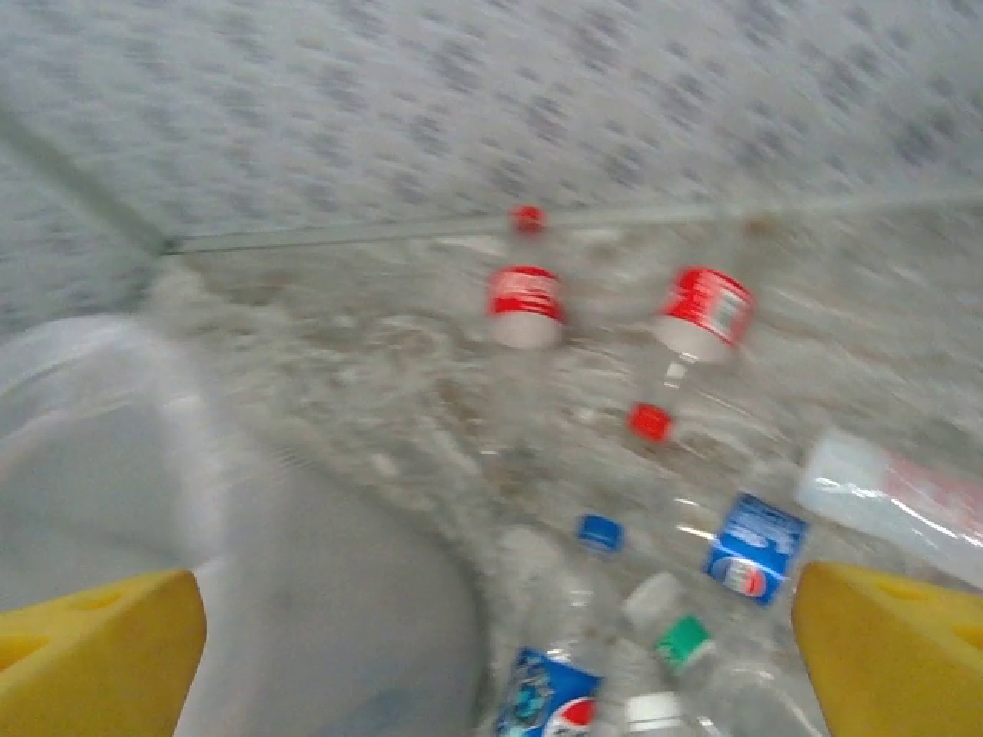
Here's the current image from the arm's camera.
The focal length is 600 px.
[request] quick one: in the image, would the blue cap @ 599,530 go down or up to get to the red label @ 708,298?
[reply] up
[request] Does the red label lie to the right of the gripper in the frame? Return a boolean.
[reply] true
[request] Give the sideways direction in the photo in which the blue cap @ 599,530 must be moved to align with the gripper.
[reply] left
